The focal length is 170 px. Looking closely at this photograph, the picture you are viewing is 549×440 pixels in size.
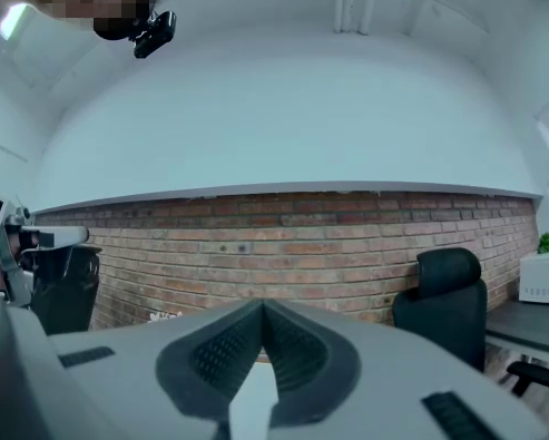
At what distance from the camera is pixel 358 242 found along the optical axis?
67.2cm

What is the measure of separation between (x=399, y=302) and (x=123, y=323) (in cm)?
133.7

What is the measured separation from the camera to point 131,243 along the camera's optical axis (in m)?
0.741

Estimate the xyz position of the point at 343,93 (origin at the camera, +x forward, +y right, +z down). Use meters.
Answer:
(0.687, 0.352, -0.624)

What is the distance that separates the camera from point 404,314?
19.72 inches

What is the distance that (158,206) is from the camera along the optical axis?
77.3 centimetres

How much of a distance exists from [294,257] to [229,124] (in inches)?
25.73

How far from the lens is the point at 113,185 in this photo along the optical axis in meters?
0.667

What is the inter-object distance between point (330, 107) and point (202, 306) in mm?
1063

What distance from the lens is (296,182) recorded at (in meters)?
0.602

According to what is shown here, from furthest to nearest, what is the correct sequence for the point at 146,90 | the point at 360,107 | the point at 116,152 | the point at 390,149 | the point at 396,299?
the point at 146,90 → the point at 116,152 → the point at 360,107 → the point at 390,149 → the point at 396,299

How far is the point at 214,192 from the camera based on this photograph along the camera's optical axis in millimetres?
668

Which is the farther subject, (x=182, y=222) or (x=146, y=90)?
(x=146, y=90)

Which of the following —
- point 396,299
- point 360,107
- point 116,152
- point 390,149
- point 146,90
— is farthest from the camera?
point 146,90

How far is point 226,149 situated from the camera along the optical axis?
2.132 feet

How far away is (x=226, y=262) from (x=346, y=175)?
594 millimetres

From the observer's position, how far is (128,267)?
2.336 feet

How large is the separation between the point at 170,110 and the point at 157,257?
812mm

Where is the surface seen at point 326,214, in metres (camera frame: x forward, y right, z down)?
(0.706, 0.224, -0.023)

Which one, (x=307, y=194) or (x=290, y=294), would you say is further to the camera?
(x=307, y=194)

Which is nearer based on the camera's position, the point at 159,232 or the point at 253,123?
the point at 253,123

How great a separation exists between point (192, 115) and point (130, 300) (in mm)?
1037

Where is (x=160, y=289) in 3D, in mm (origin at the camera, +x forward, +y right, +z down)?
(679, -543, 340)
